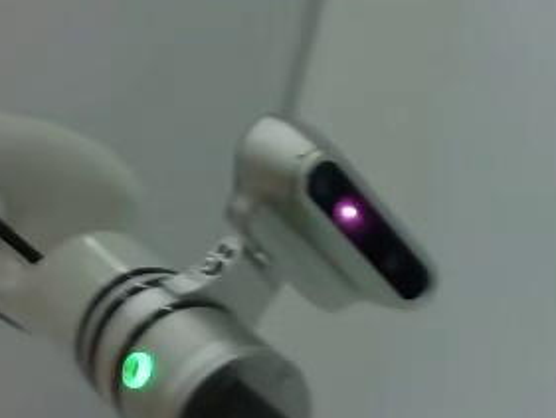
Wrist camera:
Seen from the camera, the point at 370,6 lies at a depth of 1.2m.
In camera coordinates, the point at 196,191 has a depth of 1.5m.
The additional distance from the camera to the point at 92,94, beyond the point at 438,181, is 0.5m.
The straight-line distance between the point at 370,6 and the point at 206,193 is 0.4m.
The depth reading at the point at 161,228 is 1.5m.
